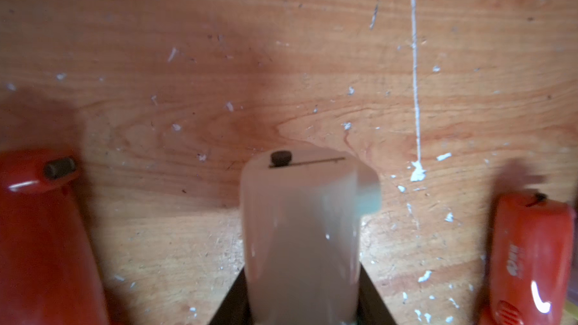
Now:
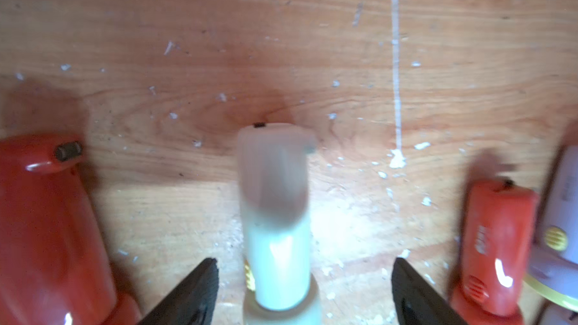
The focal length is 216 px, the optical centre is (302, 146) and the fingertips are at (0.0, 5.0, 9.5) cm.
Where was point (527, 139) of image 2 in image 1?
[556, 148]
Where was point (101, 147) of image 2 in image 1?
[98, 162]
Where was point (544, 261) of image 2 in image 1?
out of view
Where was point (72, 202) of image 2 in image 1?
[62, 225]
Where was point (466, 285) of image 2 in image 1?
[496, 310]
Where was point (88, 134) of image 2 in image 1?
[84, 148]
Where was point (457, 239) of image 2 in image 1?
[482, 258]
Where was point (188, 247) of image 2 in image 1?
[190, 271]
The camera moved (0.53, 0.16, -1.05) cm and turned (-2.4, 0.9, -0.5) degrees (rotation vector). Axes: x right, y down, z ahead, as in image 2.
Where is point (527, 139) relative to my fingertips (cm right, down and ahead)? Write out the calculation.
Same point in image 1: (556, 148)
Lens distortion: small
Without the rotation = (556, 148) rotated by (2.4, -0.9, 0.5) degrees = (548, 141)
Parallax in x = 548 - 527 = 21 px
Pixels from centre = 548 - 302 = 246 px
Depth = (focal length * move right - pixels from centre * move ahead) / parallax = (216 * 0.53 - 246 * (-1.05)) / 21 = (114.48 - (-258.3)) / 21 = 372.78 / 21 = 17.8 cm
Right of the camera = (x - centre x) * depth / focal length = (527 - 302) * 17.8 / 216 = 18.5 cm
Down from the camera = (y - centre y) * depth / focal length = (139 - 146) * 17.8 / 216 = -0.6 cm
From the fingertips = (right, down, depth) - fingertips = (18.5, -0.6, 17.8) - (0.0, 5.0, 9.5) = (18.5, -5.6, 8.3) cm
Between the fingers? no
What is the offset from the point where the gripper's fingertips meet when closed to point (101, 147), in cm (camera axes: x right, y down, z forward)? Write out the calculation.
Same point in image 1: (98, 162)
Lens distortion: small
Without the rotation = (98, 162) rotated by (2.4, -0.9, 0.5) degrees = (92, 151)
Parallax in x = 92 - 101 = -9 px, too small to triangulate
Depth by eye: about 10.9 cm
Right of the camera = (x - centre x) * depth / focal length = (101 - 302) * 10.9 / 216 = -10.1 cm
Down from the camera = (y - centre y) * depth / focal length = (147 - 146) * 10.9 / 216 = 0.1 cm
From the fingertips = (right, down, depth) - fingertips = (-10.1, 0.1, 10.9) - (0.0, 5.0, 9.5) = (-10.1, -4.9, 1.4) cm
Between the fingers? no
